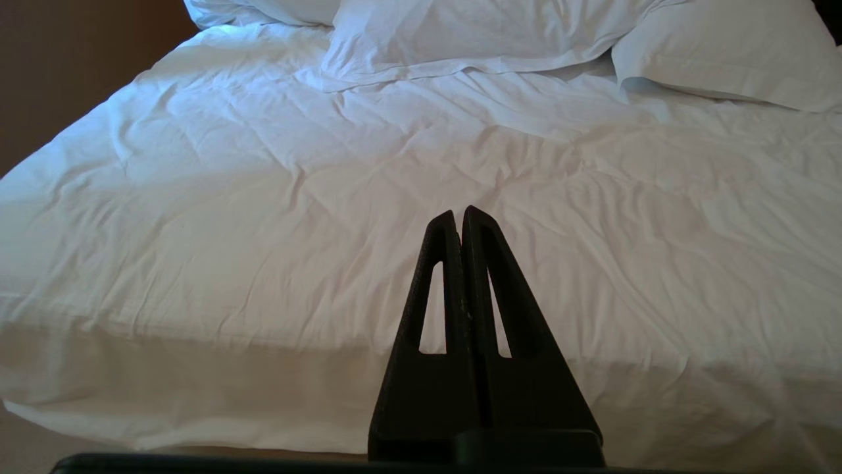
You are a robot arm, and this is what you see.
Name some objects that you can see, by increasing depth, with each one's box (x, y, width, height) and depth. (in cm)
white pillow: [612, 0, 230, 112]; 77.5 cm
white pillow: [321, 0, 359, 91]; 91.3 cm

